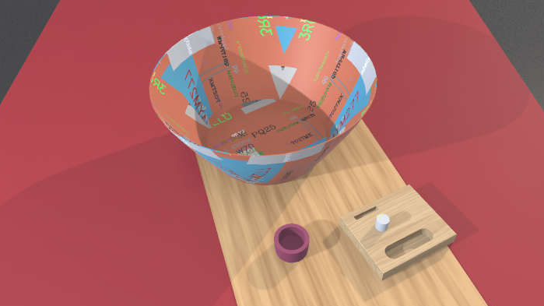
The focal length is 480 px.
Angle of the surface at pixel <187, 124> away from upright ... 28°
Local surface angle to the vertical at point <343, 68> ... 26°
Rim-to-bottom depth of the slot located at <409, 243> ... 1.0 centimetres
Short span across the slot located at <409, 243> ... 1.5 centimetres
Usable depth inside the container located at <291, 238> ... 1.3 centimetres
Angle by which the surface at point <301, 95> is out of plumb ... 29°
